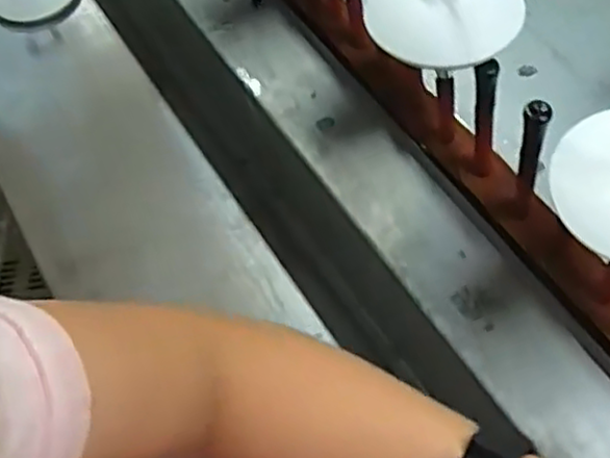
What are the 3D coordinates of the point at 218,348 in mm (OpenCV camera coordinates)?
(-38, 53, 370)

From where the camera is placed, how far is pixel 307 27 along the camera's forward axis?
2.648 feet

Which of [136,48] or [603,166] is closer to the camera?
[603,166]

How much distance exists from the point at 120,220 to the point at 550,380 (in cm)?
57.2

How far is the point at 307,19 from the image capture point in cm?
80.8

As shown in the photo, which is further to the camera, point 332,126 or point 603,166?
point 332,126

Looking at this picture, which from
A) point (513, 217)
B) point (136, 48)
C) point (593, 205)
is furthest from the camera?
point (136, 48)

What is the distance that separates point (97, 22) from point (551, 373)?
2.738ft

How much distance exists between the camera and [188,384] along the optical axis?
36.4cm

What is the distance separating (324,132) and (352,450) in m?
0.451

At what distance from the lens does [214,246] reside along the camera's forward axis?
927 millimetres

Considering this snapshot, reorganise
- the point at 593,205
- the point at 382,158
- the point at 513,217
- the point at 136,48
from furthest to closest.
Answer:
the point at 136,48, the point at 382,158, the point at 513,217, the point at 593,205

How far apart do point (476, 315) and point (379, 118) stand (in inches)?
9.06

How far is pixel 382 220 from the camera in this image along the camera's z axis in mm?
678

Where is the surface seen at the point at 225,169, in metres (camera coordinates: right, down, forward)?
(-0.100, -0.082, 1.018)

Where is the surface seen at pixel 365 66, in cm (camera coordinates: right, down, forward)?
(6.4, -16.9, 76.4)

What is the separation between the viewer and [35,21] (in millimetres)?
1118

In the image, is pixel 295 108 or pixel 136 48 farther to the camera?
pixel 136 48

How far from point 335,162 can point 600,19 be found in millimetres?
349

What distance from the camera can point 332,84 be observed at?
0.779 meters

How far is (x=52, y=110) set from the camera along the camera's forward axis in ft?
3.543

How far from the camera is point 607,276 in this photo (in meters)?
0.594

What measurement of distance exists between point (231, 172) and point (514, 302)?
492 mm
